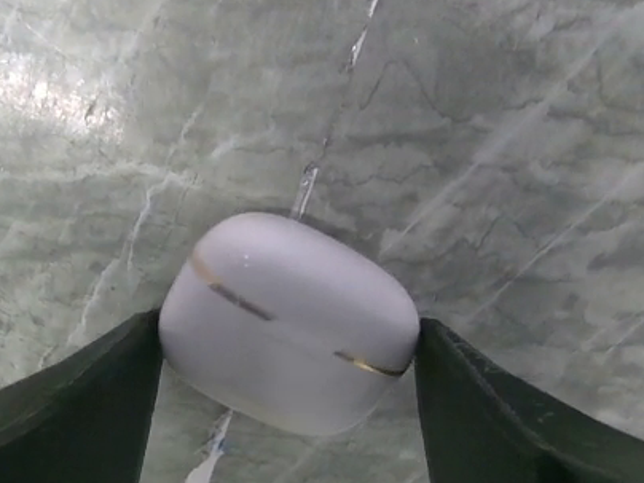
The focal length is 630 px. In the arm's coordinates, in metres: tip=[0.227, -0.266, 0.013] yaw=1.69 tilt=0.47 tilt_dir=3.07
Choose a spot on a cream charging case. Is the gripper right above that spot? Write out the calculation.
Cream charging case: at (286, 325)
Spot straight below the gripper: (288, 328)
Offset right in the picture: about -0.002 m
Offset up in the picture: about 0.012 m
Picture right, in the arm's axes = (cos(yaw), sin(yaw)) = (cos(1.69), sin(1.69)) = (-0.119, 0.993)
Picture up, in the arm's axes = (-sin(yaw), cos(yaw)) = (-0.993, -0.119)
Move = offset right * picture right + offset up * picture up = -0.002 * (-0.119, 0.993) + 0.012 * (-0.993, -0.119) = (-0.012, -0.003) m
Target = tip + move = (0.227, -0.266) + (-0.012, -0.003) = (0.215, -0.269) m
Distance to move = sqrt((-0.012)^2 + (-0.003)^2) = 0.012 m
Lined up (within 0.02 m)? 0.012 < 0.02, so yes
